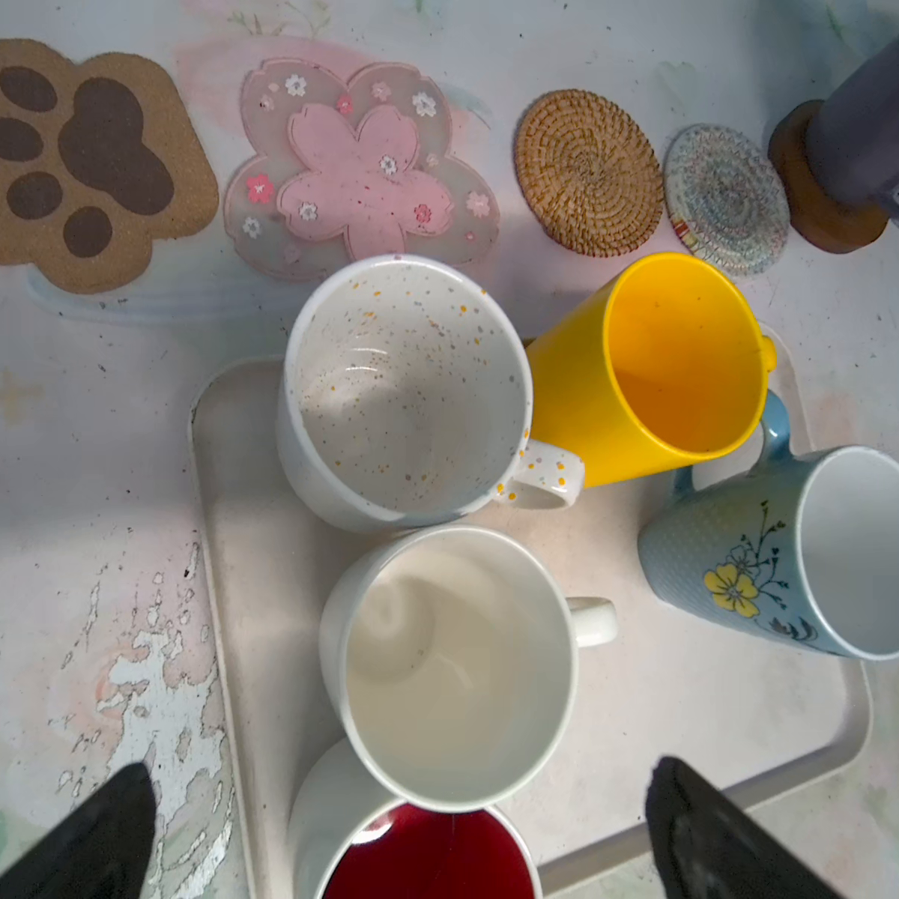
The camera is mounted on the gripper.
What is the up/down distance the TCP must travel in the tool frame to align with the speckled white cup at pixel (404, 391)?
Nudge it 0.7 centimeters up.
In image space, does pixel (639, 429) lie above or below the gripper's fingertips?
In the photo, pixel (639, 429) is above the gripper's fingertips.
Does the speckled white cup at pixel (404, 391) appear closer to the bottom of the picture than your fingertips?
No.
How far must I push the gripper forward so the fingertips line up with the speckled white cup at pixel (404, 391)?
19.0 centimeters forward.
